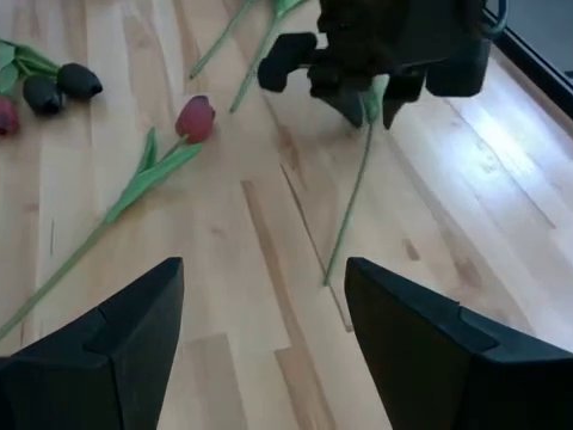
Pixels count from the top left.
### which one closer to gripper, the green stem at 204,60 or the red tulip at 196,117? Answer in JSON.
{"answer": "red tulip"}

### How far must I push the gripper forward so the fingertips line up with the black tulip at 79,84 in meters? Answer in JSON.
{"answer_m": 0.32}

### Is the black tulip at 79,84 to the gripper's left or to its right? Answer in JSON.
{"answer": "left"}

### Tell me whether the black tulip at 79,84 is above or below the gripper axis in the wrist view, and how far. [meters] Answer in JSON. Positive means down.
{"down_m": -0.04}

